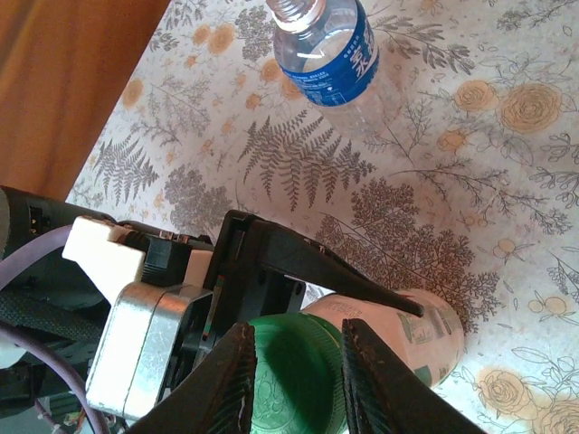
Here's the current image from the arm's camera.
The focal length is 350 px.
So how far away from us is the spot at pixel (309, 291) in this picture?
1: 32.0cm
2: 202.9cm
3: 109.6cm
4: 59.2cm
1
So how far away from us is the spot at pixel (437, 183) in this picture?
1: 127.7cm
2: 28.2cm
3: 60.0cm
4: 271.9cm
2
So how far away from us is the spot at pixel (346, 286) in this picture?
1: 16.0cm
2: 32.0cm
3: 8.0cm
4: 64.2cm
1
So how far away from us is the spot at pixel (130, 384) in this picture?
1: 10.8cm
2: 6.1cm
1
So how far away from us is the spot at pixel (57, 309) in this picture?
1: 16.6cm
2: 11.2cm
1
So how far away from us is the spot at pixel (479, 333) in this picture?
1: 48.4cm
2: 24.9cm
3: 6.6cm
4: 12.8cm
2
What's the distance from my viewpoint to the spot at pixel (430, 273)?
1: 9.9cm
2: 16.4cm
3: 45.1cm
4: 27.2cm
4
